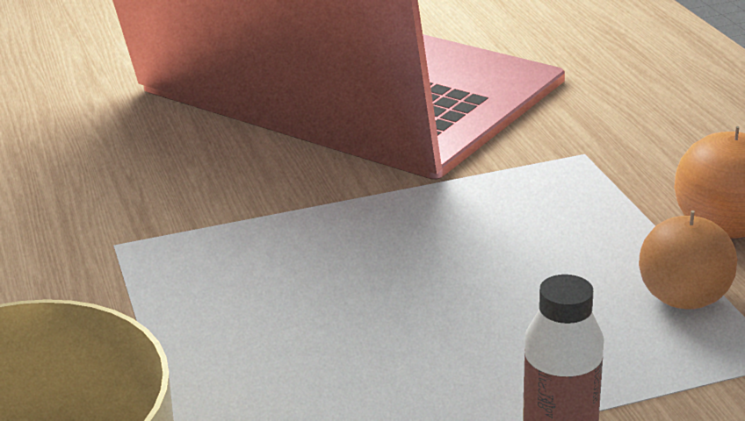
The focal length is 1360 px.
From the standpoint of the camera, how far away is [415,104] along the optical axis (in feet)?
3.439

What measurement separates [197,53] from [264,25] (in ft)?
0.327

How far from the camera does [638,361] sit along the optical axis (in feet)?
2.890

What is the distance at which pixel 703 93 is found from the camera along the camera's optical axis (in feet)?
3.978

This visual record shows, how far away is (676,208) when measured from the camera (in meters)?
1.045

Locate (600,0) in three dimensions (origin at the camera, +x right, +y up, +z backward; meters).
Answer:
(0.235, 0.217, -1.405)

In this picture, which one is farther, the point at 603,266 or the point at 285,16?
the point at 285,16

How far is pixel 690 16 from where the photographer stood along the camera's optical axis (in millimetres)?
1361

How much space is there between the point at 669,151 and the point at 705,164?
0.152 metres

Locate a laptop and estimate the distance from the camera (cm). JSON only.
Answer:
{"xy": [334, 74], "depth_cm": 108.2}

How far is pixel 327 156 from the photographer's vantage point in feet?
3.727

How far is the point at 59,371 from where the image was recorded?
820 millimetres

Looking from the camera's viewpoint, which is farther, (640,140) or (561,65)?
(561,65)

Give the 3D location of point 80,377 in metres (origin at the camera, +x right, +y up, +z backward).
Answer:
(-0.176, -0.101, -0.820)

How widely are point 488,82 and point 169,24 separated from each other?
28.5 cm

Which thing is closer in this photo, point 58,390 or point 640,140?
point 58,390

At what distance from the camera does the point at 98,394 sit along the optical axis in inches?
32.38

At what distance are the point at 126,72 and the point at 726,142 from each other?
0.586 metres
